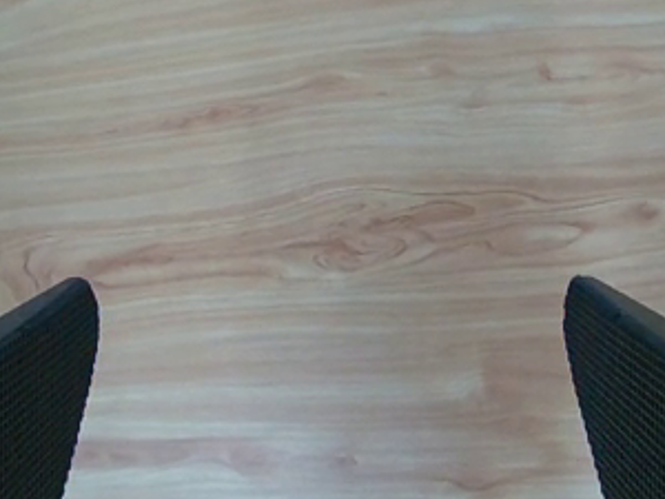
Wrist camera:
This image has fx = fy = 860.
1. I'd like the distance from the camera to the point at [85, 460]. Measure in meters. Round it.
0.45 meters
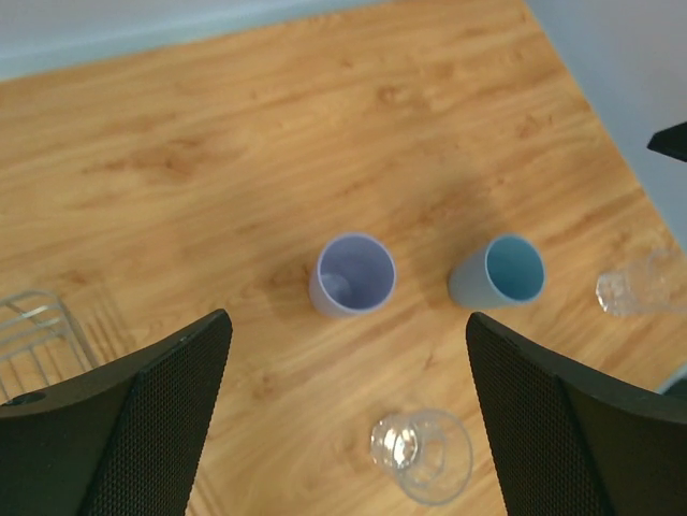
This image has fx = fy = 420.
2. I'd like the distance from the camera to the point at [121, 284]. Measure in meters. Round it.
0.43 meters
